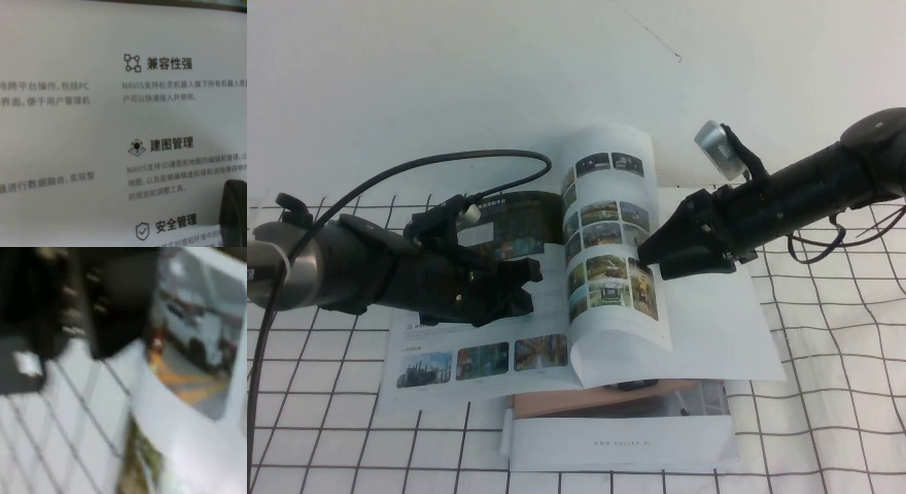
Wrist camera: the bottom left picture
- depth reading for the surface at (51, 462) (m): 0.535
- depth reading for the surface at (40, 307) (m): 0.256
- depth reading for the surface at (12, 365) (m): 0.244
- depth reading for the surface at (19, 405) (m): 0.598
